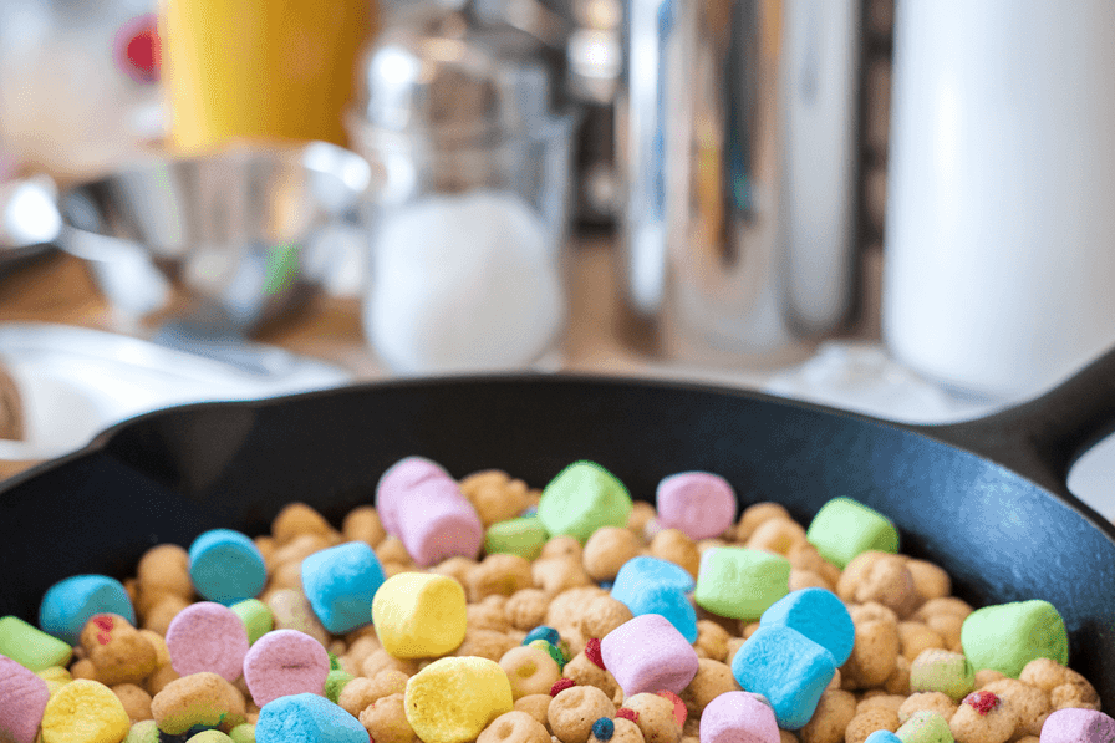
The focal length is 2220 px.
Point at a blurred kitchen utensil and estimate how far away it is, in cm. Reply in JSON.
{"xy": [220, 239], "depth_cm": 77.6}
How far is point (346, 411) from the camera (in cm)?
54.4
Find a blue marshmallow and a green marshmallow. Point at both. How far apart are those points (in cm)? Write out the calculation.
Blue marshmallow: pixel (311, 738), depth: about 42.1 cm
Green marshmallow: pixel (1014, 636), depth: about 46.7 cm
Difference across the image: about 14.4 cm
Depth difference = 46.7 - 42.1 = 4.6 cm
Distance = sqrt(difference across the image^2 + depth difference^2) = sqrt(14.4^2 + 4.6^2) = 15.1 cm
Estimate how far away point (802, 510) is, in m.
0.541
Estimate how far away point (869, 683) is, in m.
0.471
